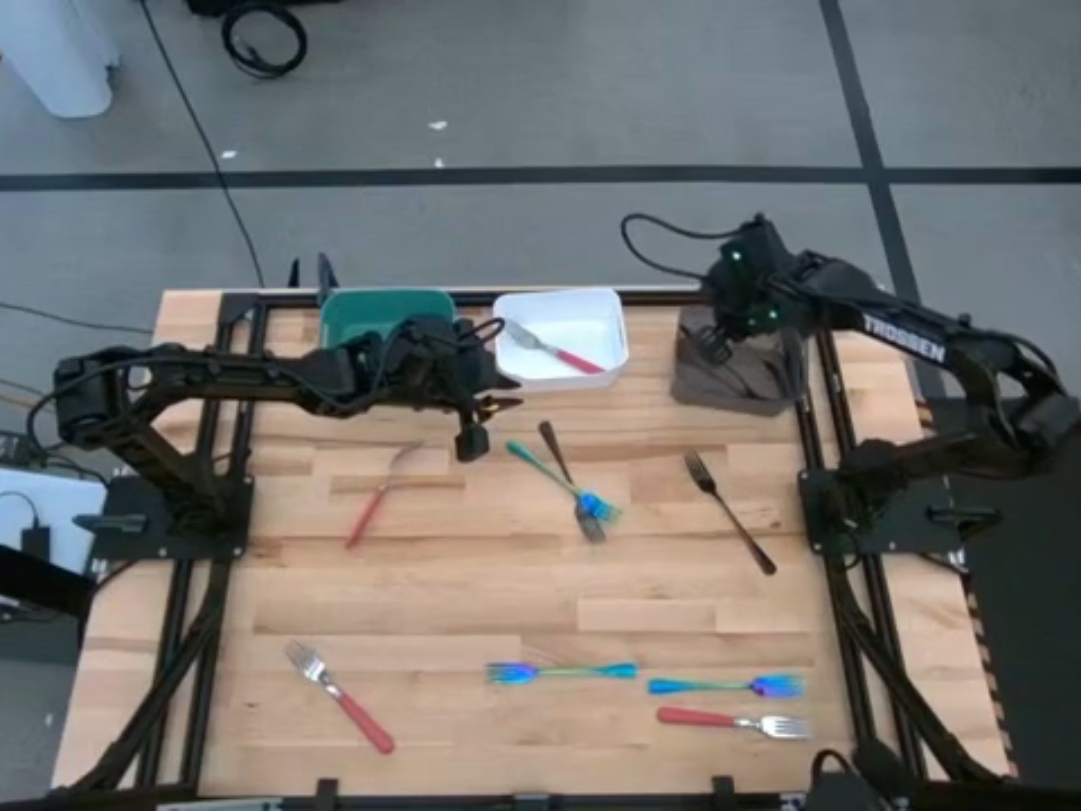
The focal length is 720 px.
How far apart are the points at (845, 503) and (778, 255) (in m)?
0.34
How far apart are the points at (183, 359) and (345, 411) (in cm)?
18.2
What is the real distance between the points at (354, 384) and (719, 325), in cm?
49.5
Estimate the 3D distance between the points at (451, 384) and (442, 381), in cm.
1.5
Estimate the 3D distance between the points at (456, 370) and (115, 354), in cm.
35.9
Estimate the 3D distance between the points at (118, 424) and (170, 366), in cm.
7.3
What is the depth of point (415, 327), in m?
0.80
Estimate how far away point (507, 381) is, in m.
0.95
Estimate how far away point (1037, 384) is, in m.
0.70
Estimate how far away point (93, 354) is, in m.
0.70
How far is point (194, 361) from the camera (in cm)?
70.6
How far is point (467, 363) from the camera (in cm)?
85.5
